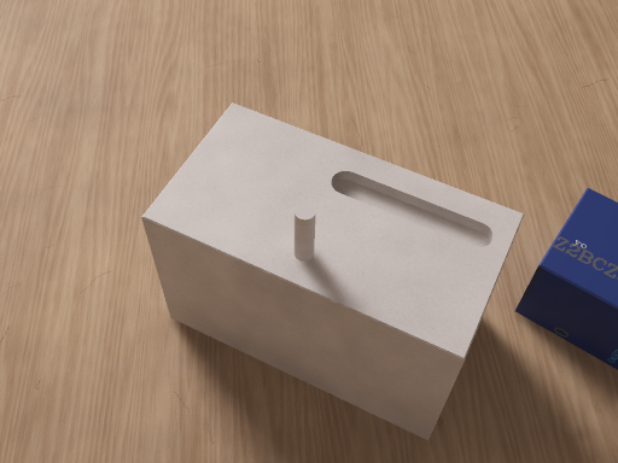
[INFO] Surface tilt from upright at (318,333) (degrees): 0°
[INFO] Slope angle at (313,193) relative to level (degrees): 0°
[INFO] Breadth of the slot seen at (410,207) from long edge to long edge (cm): 1 centimetre
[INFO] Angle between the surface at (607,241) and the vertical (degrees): 90°
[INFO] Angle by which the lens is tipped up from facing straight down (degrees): 35°
